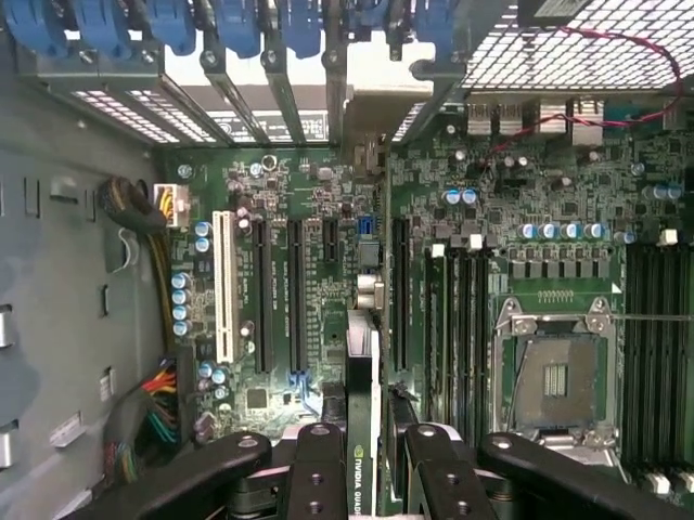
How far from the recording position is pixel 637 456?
10.33 inches

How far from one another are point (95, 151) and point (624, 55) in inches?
8.93

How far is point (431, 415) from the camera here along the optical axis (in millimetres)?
258

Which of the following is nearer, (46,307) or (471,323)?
(46,307)

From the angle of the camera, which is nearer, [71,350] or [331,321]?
[71,350]

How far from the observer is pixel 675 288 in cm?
25.8

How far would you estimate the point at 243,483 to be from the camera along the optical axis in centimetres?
9.3

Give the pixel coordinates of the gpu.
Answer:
[358,471]

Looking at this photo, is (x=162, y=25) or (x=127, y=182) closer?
(x=162, y=25)

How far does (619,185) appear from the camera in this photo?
10.09 inches

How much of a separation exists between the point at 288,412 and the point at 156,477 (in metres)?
0.177

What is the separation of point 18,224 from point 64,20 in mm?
67

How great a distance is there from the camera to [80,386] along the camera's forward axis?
17.5 centimetres

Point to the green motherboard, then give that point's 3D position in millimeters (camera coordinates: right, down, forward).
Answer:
[283, 195], at (-37, -41, 251)

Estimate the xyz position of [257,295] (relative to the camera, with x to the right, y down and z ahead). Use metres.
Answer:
(-0.052, 0.018, 0.250)

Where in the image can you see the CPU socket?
[555,379]

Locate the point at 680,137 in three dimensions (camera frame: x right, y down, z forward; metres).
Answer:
(0.204, -0.078, 0.257)

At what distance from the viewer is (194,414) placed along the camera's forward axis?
0.248 metres

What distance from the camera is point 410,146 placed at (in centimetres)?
25.2

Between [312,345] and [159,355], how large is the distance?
8.7 centimetres
